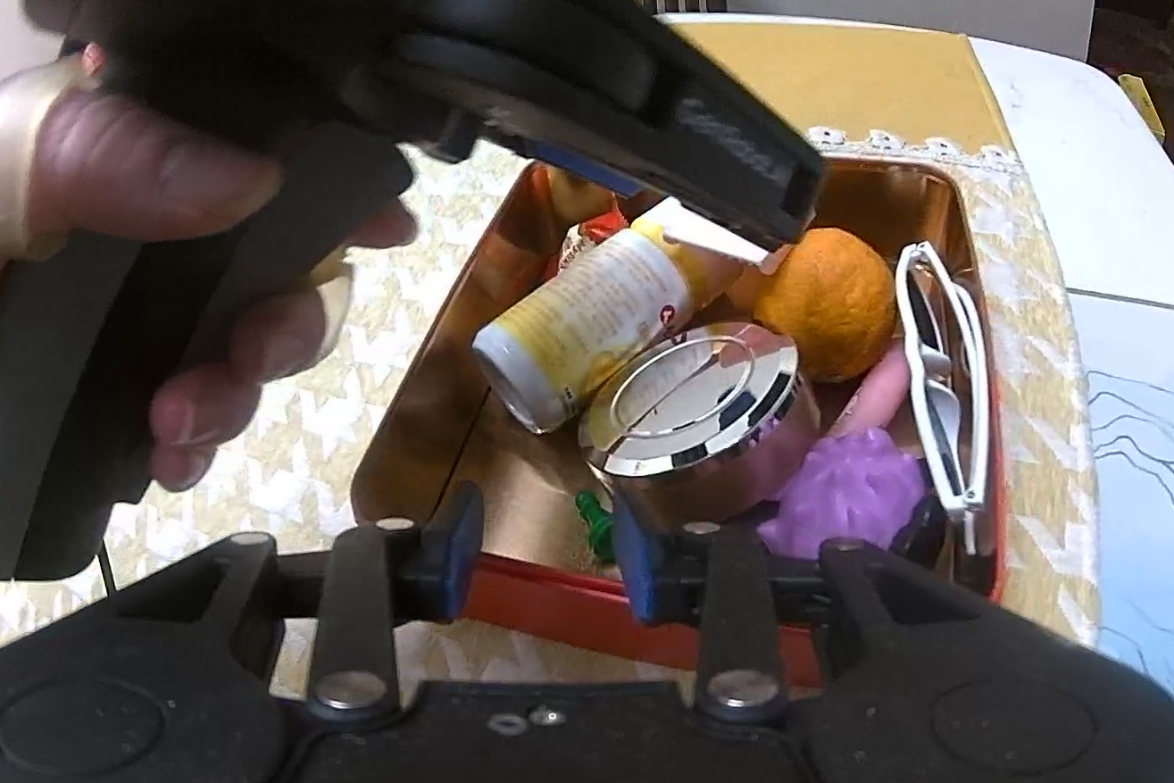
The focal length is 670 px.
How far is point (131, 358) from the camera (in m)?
0.10
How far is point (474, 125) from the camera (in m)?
0.09
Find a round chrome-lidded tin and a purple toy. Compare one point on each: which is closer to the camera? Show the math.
Round chrome-lidded tin: at (709, 420), depth ~ 18.7 cm
Purple toy: at (858, 485), depth ~ 16.1 cm
Compare the depths: 16.1 < 18.7
Closer: purple toy
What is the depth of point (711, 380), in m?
0.20
